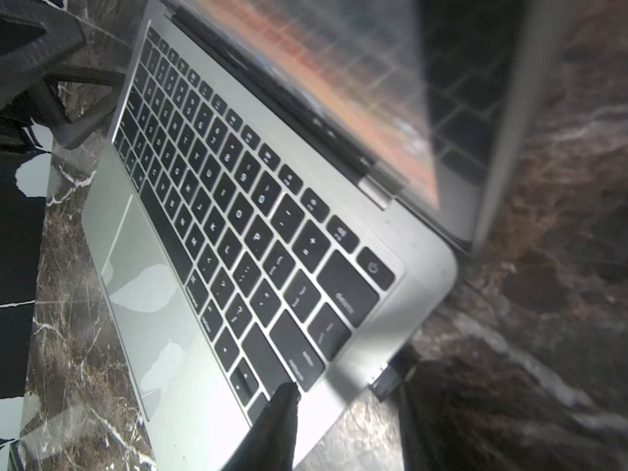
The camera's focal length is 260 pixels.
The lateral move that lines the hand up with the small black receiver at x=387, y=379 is 15 mm right.
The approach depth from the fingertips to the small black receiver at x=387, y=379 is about 6 mm.
